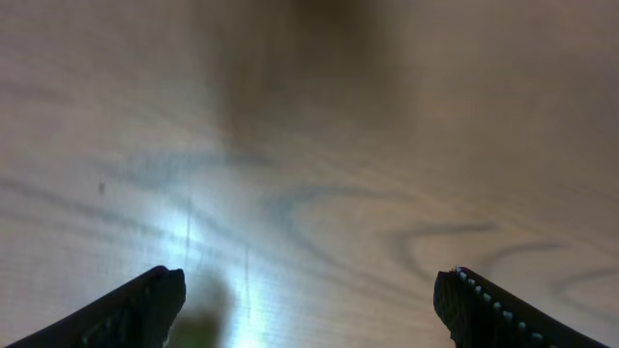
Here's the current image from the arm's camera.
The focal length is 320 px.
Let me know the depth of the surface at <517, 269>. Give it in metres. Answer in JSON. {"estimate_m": 0.306}
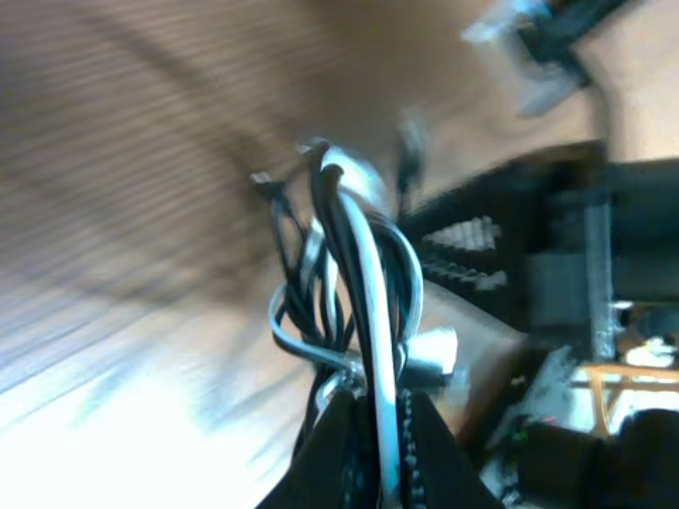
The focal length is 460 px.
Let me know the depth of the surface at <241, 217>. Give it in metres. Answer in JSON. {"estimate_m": 0.233}
